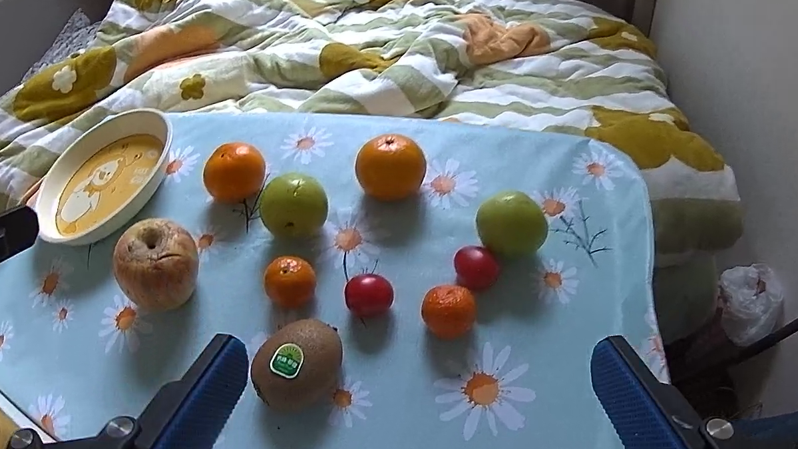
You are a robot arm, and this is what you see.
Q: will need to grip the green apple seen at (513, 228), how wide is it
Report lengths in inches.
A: 1.9in
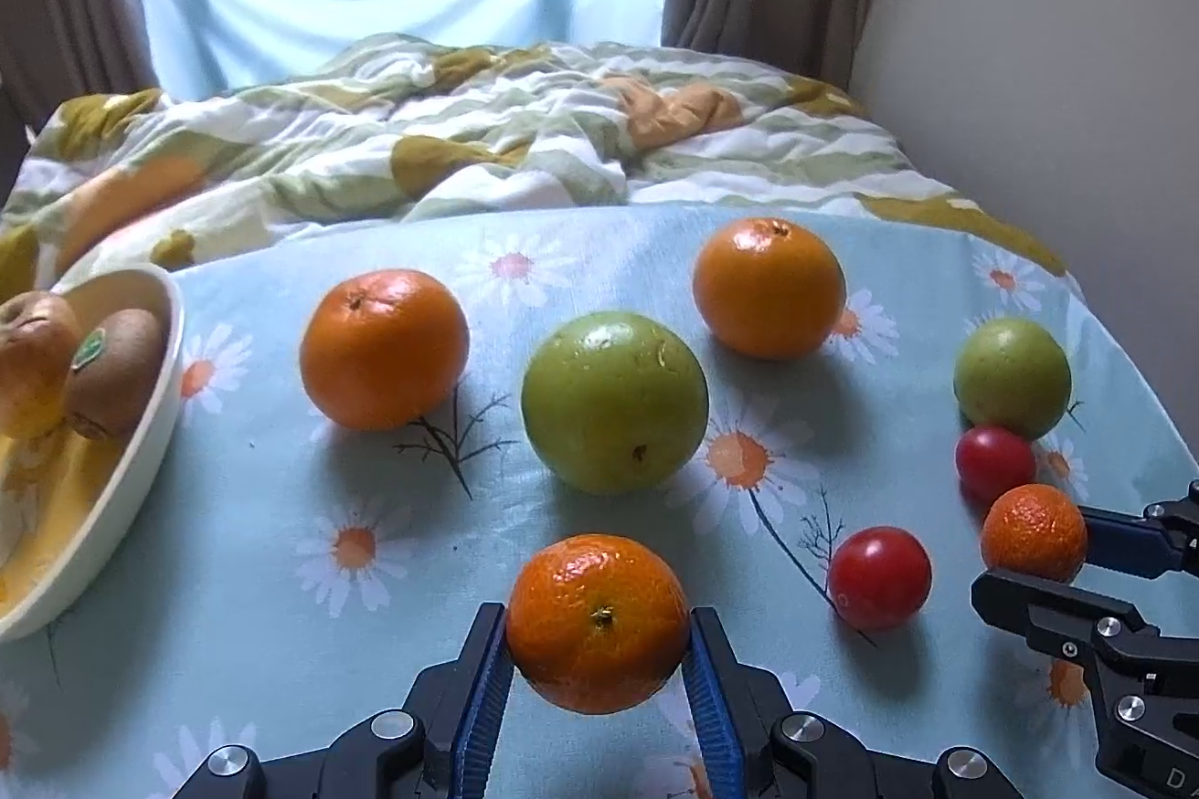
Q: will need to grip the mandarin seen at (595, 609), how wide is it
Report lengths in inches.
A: 1.4in
